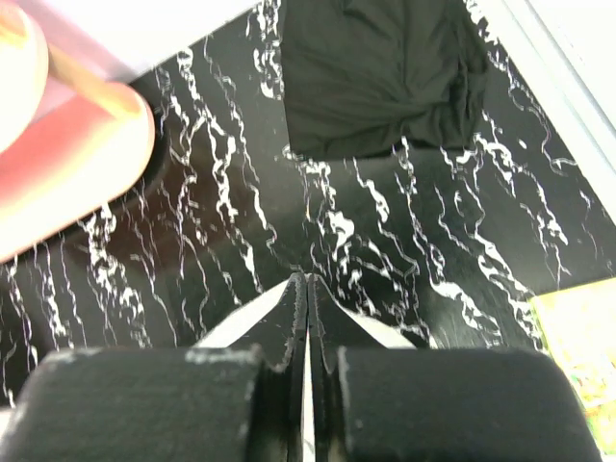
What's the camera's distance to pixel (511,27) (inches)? 17.4
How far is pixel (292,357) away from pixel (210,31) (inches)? 23.6
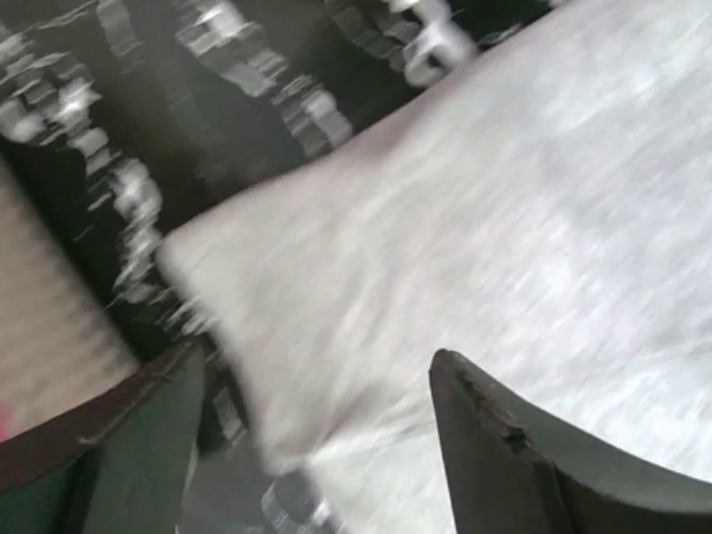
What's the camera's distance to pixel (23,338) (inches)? 10.2
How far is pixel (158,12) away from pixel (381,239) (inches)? 5.2
